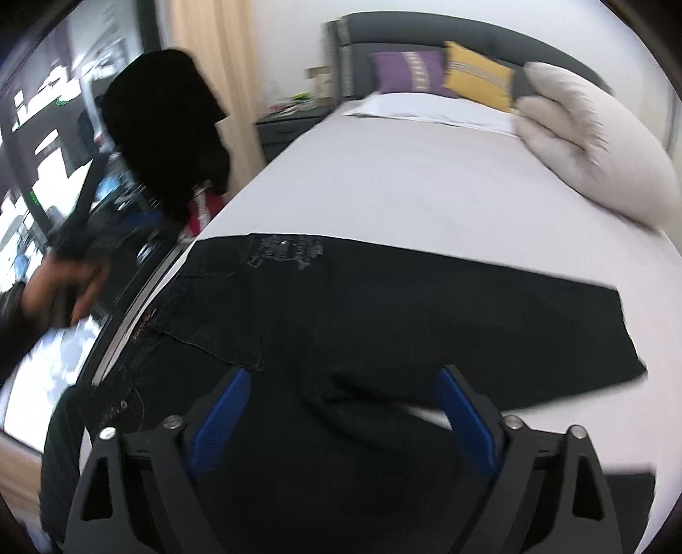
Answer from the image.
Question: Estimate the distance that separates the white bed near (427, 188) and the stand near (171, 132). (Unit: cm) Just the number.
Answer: 105.4

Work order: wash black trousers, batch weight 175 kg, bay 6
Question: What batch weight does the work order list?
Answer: The work order lists a batch weight of 175 kg.

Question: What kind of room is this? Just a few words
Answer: a bedroom

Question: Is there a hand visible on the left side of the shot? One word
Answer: Yes

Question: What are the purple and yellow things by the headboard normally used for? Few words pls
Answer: resting or propping your head

